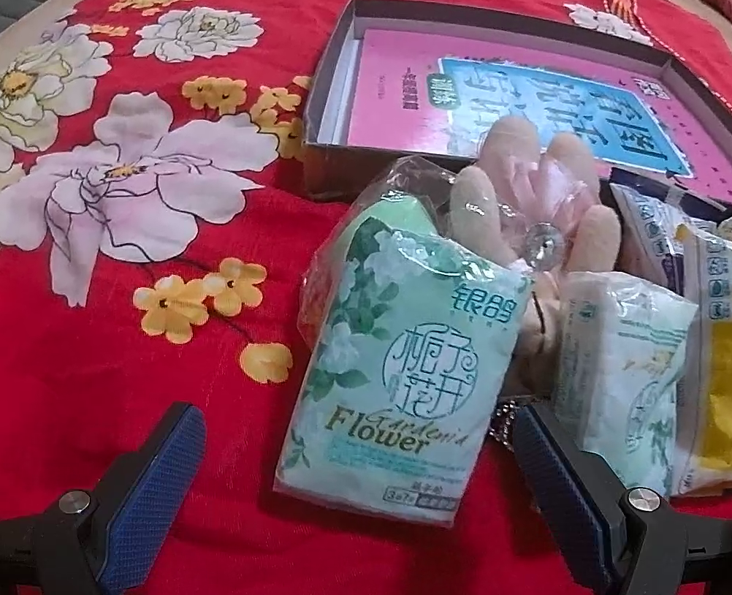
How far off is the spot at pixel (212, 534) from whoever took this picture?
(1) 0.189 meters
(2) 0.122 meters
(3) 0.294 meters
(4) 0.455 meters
2
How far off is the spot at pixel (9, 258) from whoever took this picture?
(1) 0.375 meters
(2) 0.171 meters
2
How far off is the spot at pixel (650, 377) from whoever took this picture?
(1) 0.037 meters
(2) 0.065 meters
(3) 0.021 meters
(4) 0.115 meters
4
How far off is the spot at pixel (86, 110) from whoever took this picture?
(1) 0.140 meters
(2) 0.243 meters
2
